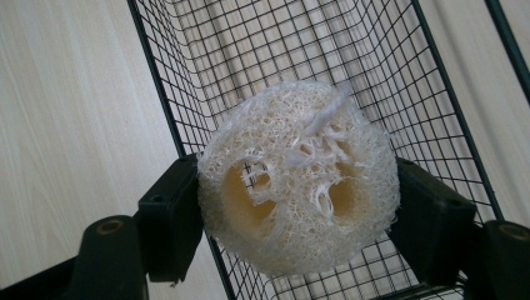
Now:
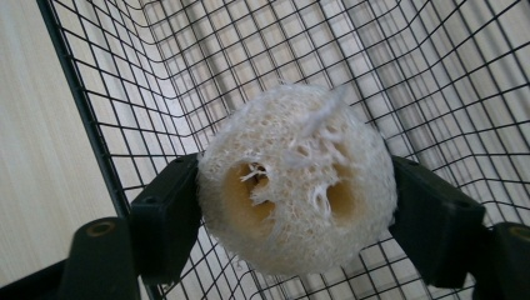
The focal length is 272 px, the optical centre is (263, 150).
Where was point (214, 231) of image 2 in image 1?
on the gripper
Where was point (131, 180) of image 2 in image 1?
hidden
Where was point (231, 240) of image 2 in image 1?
on the gripper
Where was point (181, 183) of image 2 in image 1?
on the gripper
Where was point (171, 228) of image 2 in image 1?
on the gripper
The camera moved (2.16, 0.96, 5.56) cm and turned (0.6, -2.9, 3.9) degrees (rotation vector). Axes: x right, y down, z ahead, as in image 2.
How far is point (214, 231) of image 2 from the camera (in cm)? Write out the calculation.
In image 1: it moves with the camera, so can't triangulate
Depth ~ 8.1 cm
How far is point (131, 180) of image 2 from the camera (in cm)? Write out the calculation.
In image 1: hidden, so can't triangulate
Depth ~ 17.9 cm
